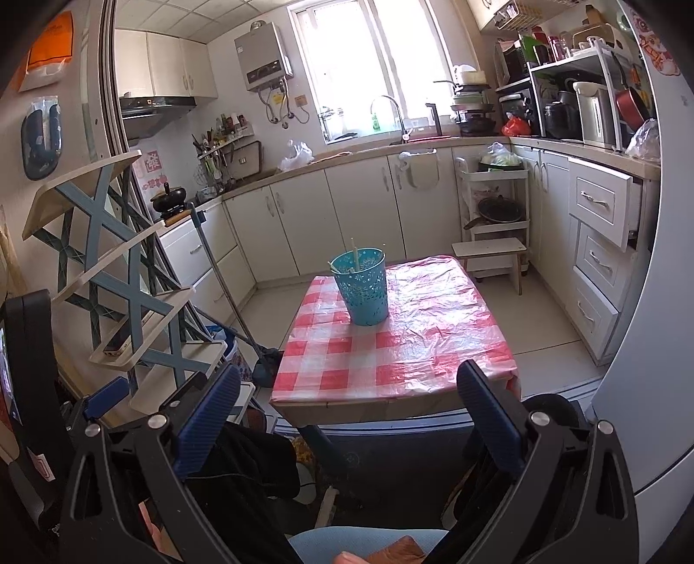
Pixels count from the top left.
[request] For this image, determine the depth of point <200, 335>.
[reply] 0.61 m.
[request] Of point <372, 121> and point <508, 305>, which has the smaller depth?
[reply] Point <508, 305>.
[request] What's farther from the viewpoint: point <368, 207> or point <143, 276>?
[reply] Point <368, 207>.
